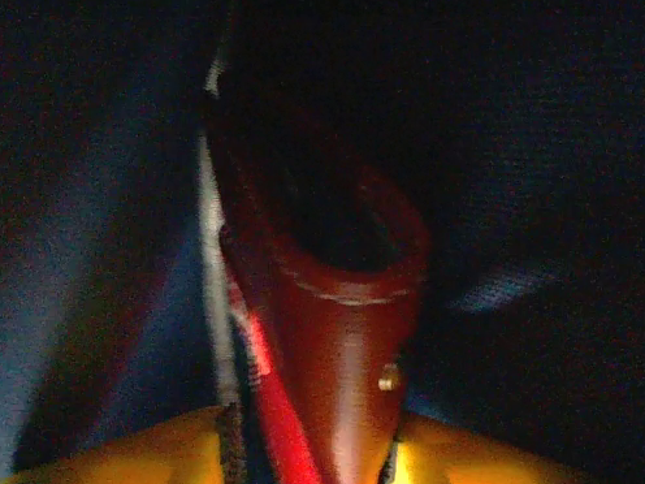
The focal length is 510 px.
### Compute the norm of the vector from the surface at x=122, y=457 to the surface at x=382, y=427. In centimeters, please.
3.7 centimetres

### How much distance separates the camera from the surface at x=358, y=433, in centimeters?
7.3 centimetres

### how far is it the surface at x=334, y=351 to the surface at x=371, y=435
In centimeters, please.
1.6 centimetres

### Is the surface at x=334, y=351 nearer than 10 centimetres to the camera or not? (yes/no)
Yes

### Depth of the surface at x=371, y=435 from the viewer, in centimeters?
7.4 centimetres

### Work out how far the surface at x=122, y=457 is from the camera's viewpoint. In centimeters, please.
7.0 centimetres

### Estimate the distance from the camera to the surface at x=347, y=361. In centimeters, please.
6.8 centimetres

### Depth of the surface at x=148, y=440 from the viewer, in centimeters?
7.4 centimetres

